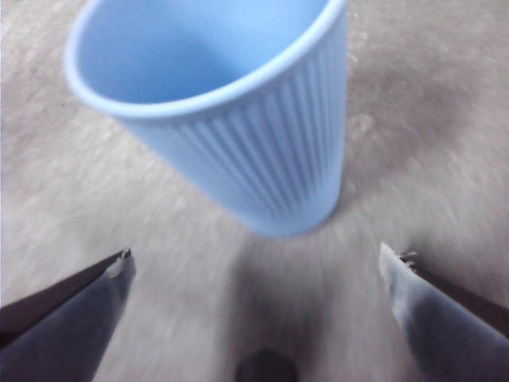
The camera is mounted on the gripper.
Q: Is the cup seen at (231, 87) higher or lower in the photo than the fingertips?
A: Higher
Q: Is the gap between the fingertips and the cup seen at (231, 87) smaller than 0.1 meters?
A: Yep
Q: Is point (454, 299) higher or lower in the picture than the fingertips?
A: Lower
